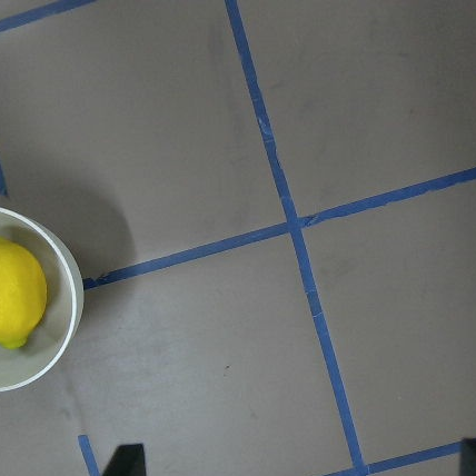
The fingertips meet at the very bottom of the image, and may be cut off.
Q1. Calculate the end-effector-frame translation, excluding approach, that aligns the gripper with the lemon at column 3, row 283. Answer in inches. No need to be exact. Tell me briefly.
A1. 9 inches left and 1 inch up, then it's aligned.

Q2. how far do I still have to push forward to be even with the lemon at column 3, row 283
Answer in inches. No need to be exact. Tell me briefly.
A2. I'd say 10 inches.

